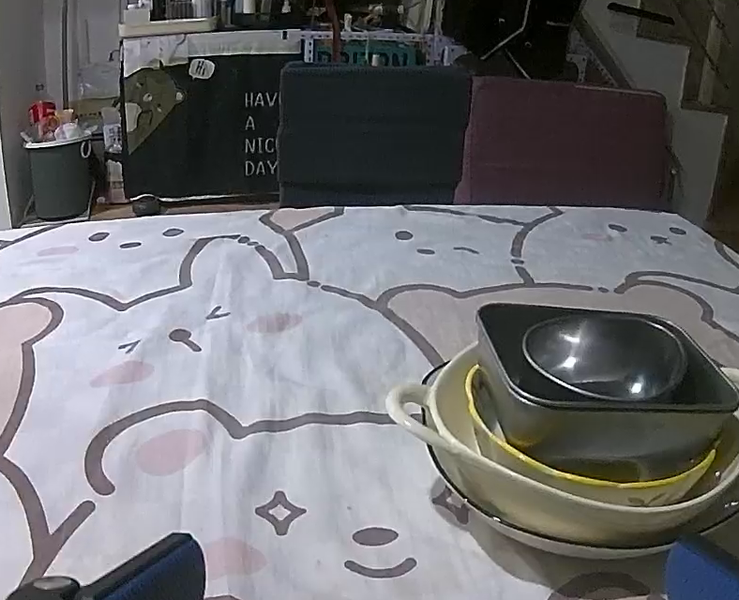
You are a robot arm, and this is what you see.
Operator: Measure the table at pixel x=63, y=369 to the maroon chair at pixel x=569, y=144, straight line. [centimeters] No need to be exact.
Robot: 200
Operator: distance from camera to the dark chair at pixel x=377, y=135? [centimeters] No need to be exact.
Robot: 145
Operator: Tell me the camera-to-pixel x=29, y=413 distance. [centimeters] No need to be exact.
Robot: 47
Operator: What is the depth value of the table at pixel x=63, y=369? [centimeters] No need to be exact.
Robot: 52
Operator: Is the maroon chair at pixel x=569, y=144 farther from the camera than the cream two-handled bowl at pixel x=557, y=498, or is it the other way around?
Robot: maroon chair
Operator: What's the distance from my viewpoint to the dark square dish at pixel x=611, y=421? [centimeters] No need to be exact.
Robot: 33
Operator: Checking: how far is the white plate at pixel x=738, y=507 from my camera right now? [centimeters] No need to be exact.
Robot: 34
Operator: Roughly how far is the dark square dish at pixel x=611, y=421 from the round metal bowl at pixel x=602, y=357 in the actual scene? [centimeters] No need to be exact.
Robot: 9
